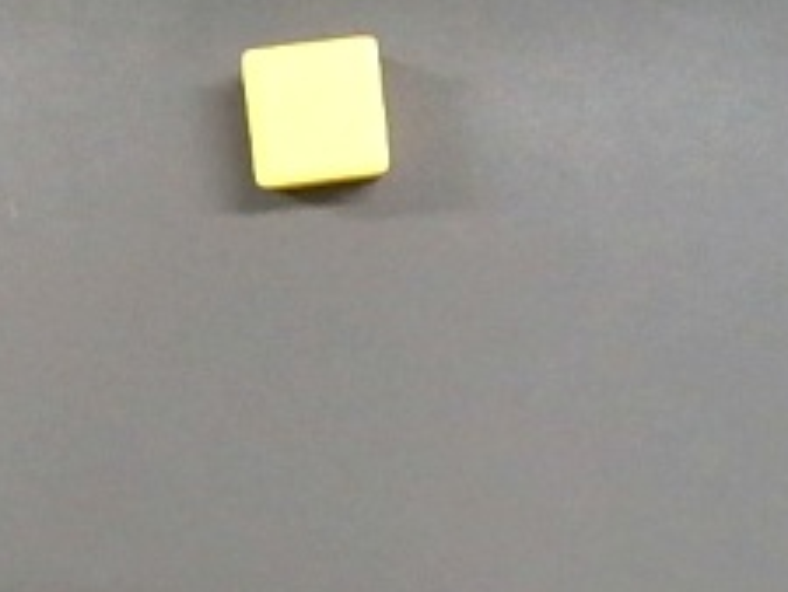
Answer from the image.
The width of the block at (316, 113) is 5.3cm.
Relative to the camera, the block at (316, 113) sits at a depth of 49.5cm.
